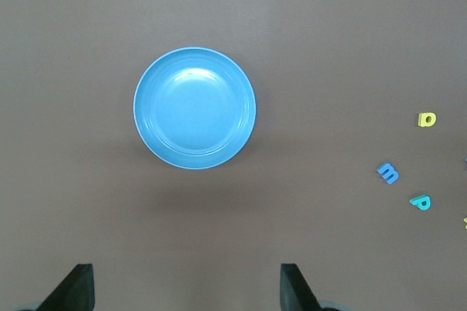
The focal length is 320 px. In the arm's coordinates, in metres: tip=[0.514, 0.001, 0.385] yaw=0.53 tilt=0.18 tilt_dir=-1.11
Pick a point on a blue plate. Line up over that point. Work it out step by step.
Blue plate: pixel (195, 108)
Going straight down, the gripper lands at: (204, 126)
Error right in the picture ~ -0.015 m
Error up in the picture ~ 0.031 m
Picture right, in the arm's axes = (cos(yaw), sin(yaw)) = (cos(0.53), sin(0.53)) = (0.863, 0.506)
Picture up, in the arm's axes = (-sin(yaw), cos(yaw)) = (-0.506, 0.863)
Move = error right * picture right + error up * picture up = -0.015 * (0.863, 0.506) + 0.031 * (-0.506, 0.863) = (-0.029, 0.019) m
New position = tip + move = (0.514, 0.001) + (-0.029, 0.019) = (0.485, 0.020) m
Distance to move = sqrt((-0.029)**2 + 0.019**2) = 0.035 m
Lined up to begin with (within 0.02 m)? 0.035 >= 0.02, so no
